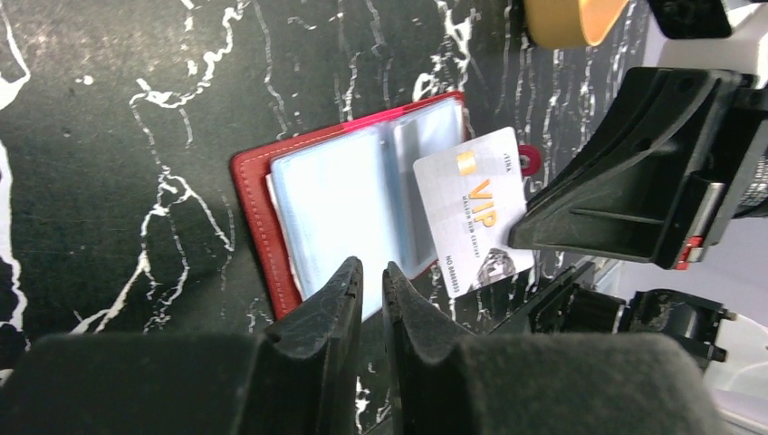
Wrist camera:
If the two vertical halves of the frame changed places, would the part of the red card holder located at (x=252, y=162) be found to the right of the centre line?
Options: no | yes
yes
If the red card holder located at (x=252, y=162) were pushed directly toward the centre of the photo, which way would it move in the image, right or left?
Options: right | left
right
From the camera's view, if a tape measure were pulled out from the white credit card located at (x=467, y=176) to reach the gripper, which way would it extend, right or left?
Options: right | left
left
